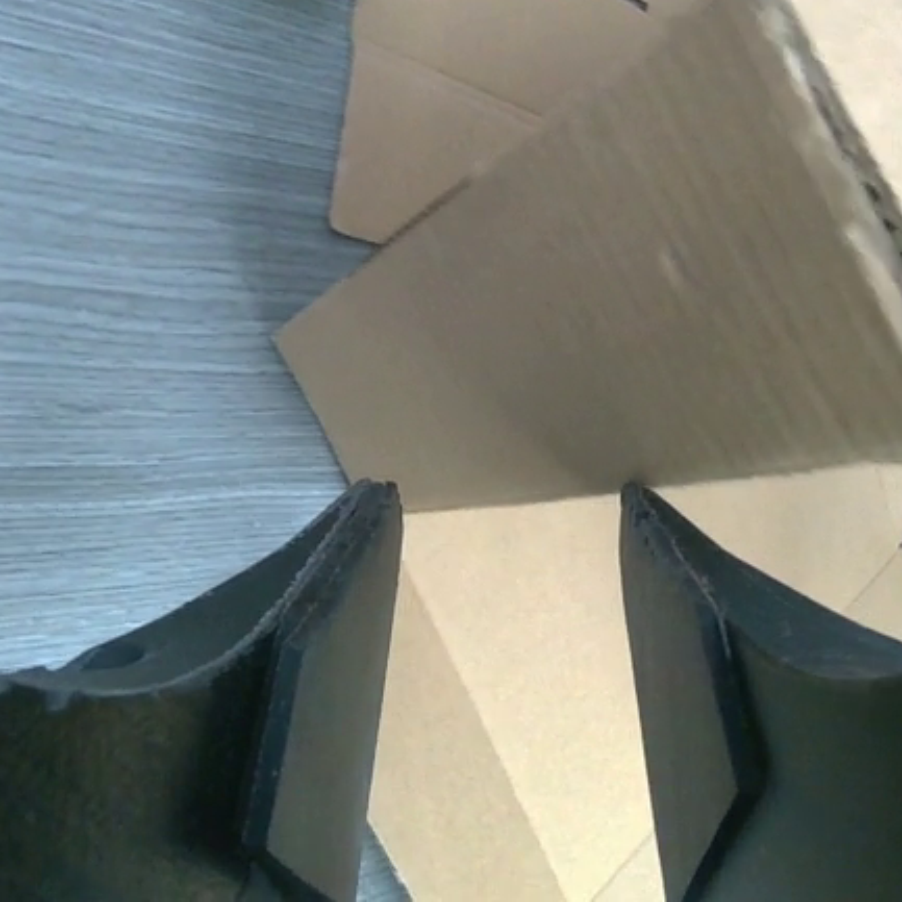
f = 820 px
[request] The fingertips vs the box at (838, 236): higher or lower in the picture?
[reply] lower
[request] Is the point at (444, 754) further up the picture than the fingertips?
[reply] no
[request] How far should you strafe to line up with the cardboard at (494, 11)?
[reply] 0.6 centimeters to the left
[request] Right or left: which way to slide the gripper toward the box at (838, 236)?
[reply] right
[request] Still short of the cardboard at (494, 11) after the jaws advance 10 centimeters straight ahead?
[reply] yes
